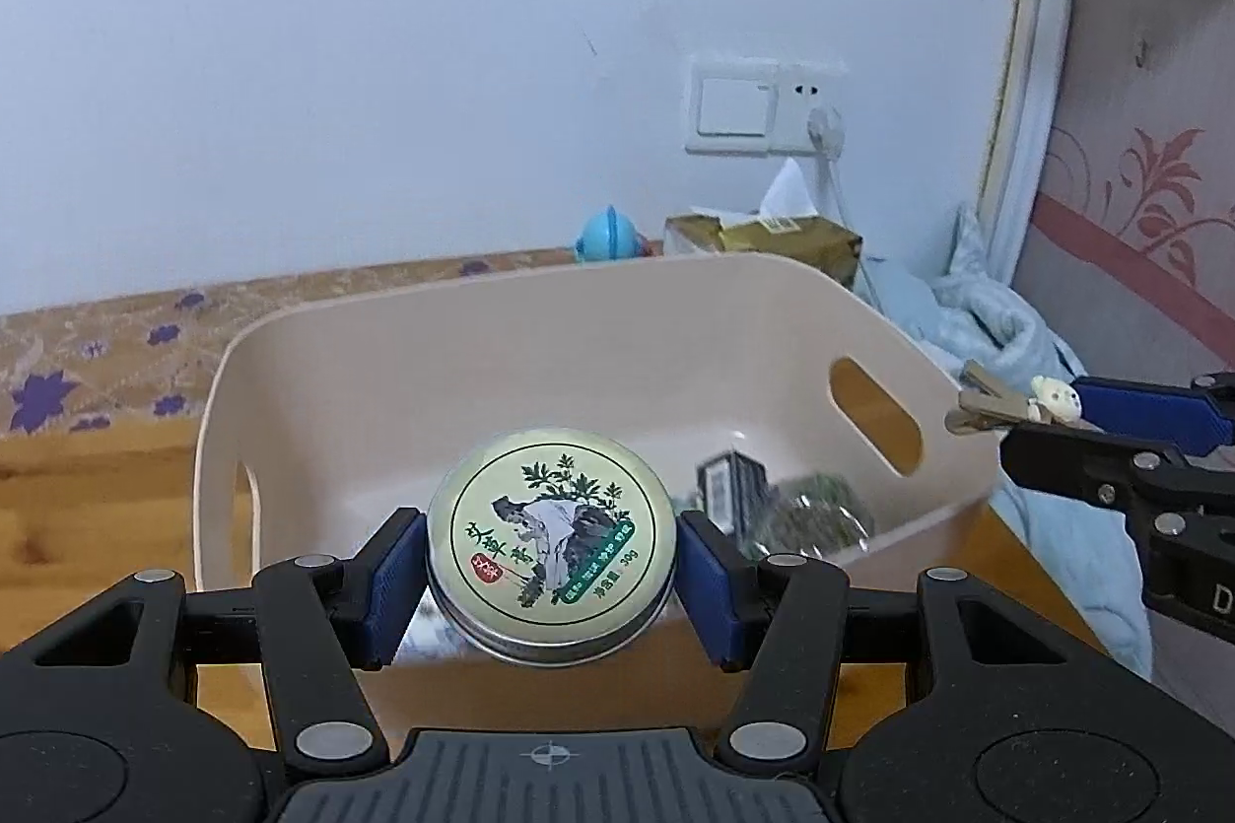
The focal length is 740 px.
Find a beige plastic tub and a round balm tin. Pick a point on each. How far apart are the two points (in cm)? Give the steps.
Beige plastic tub: pixel (343, 405), depth ≈ 35.7 cm
Round balm tin: pixel (551, 534), depth ≈ 13.6 cm
Offset in the image plane ≈ 10.4 cm
Depth offset = 35.7 − 13.6 = 22.1 cm
Total distance = √(offset in the image plane² + depth offset²) = √(10.4² + 22.1²) = 24.4 cm
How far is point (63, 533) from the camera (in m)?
0.35
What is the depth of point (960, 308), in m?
0.65
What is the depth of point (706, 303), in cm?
38.9
